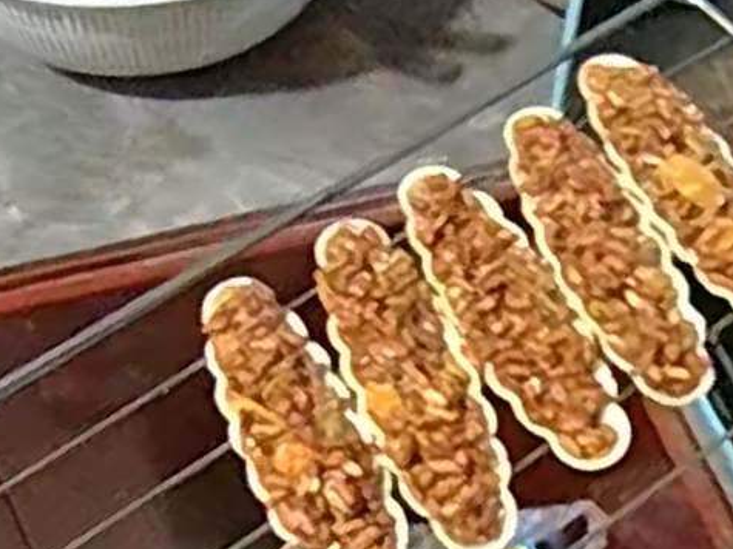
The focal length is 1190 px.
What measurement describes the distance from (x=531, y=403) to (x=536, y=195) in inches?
2.64

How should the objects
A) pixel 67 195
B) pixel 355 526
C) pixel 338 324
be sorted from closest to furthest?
pixel 355 526 → pixel 338 324 → pixel 67 195

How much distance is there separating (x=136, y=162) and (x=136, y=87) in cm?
7.0

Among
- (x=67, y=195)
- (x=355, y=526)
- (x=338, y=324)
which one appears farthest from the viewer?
(x=67, y=195)

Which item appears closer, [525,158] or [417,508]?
[417,508]

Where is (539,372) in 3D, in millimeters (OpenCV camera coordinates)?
(48, 27, 331)

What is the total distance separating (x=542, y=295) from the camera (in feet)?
1.105

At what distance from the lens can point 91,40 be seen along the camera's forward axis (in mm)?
857

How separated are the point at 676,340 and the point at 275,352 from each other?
0.366 feet

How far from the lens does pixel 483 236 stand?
1.153 feet

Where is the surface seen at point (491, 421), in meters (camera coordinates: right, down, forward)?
(0.034, 0.040, 0.330)

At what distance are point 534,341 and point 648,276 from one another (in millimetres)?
39

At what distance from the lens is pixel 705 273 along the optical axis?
13.73 inches

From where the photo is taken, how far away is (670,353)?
0.331 metres

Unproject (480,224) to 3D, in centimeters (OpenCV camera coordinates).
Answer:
(3.4, -1.5, 35.5)

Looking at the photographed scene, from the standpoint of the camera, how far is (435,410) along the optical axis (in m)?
0.323

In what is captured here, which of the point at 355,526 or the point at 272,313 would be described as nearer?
the point at 355,526

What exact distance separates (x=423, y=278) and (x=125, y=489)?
993 mm

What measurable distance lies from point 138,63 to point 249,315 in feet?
1.920

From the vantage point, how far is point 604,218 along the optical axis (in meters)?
0.350

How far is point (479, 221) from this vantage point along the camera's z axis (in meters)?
0.356

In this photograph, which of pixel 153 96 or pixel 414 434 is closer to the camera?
pixel 414 434

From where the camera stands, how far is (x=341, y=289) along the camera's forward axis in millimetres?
344
